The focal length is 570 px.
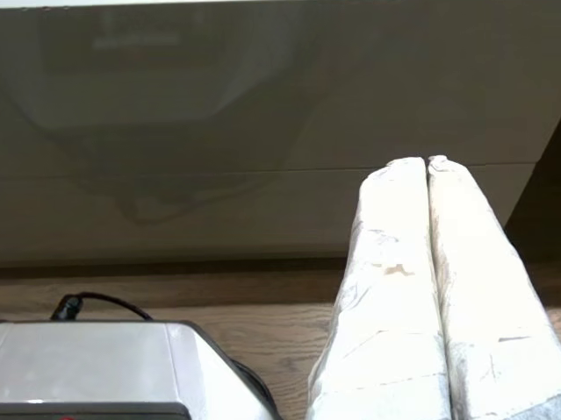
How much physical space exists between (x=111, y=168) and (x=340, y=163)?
0.807 ft

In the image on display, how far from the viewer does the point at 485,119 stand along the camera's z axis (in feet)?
1.71

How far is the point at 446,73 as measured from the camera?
18.42 inches

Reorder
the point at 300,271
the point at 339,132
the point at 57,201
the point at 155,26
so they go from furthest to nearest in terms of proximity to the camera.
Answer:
the point at 300,271, the point at 57,201, the point at 339,132, the point at 155,26

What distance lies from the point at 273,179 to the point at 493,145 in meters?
0.25

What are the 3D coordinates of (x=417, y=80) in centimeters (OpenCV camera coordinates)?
(11.9, -11.2, 47.8)

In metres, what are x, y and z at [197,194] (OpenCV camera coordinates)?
(-0.094, -0.018, 0.696)

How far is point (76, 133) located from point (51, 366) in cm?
26.5

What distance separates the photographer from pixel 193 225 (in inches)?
30.65

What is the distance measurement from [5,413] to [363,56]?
0.53 meters

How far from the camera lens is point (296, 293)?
0.91 meters

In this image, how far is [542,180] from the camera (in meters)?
0.91

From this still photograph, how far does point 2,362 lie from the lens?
683 mm

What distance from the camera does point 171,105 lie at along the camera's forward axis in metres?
0.54

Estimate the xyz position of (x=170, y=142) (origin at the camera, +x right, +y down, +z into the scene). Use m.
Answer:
(-0.105, -0.067, 0.593)

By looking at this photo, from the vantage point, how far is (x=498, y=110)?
50.7 cm

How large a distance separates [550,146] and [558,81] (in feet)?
1.70

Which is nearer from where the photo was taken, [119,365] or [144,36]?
[144,36]

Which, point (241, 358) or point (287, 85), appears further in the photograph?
point (241, 358)

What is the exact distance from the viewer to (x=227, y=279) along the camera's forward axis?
0.94 metres

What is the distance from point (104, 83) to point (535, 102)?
0.38m

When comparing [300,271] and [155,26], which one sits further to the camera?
[300,271]

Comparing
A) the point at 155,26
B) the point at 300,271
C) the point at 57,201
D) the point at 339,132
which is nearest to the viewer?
the point at 155,26
